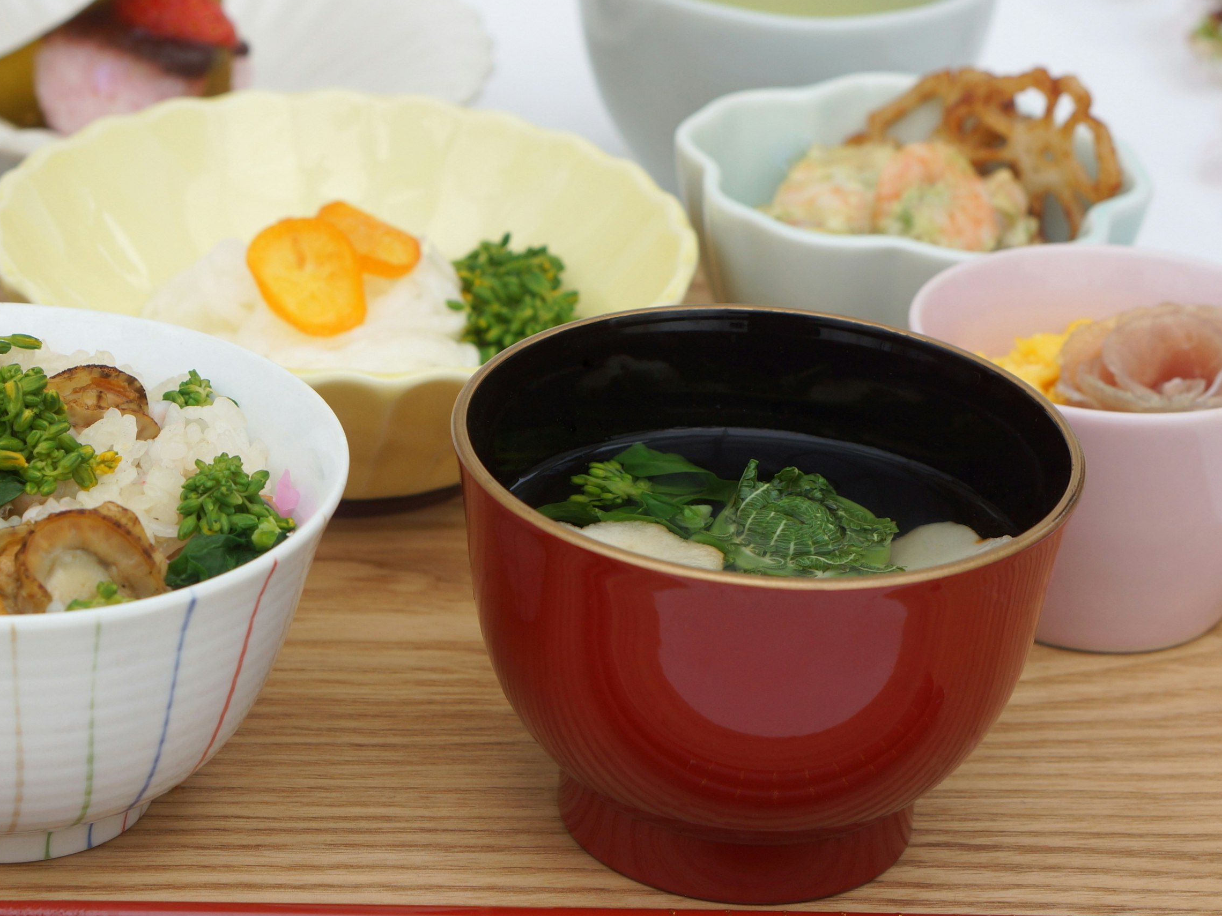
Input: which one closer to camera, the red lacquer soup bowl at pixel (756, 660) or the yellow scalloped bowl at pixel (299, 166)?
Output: the red lacquer soup bowl
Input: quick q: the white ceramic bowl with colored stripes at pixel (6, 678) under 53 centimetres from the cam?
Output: yes
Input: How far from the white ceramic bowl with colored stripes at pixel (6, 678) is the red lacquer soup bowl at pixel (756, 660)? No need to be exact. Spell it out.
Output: eleven centimetres
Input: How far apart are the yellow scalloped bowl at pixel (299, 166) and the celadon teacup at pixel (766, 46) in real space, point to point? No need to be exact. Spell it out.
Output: eleven centimetres
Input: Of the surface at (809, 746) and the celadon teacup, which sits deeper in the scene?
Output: the celadon teacup
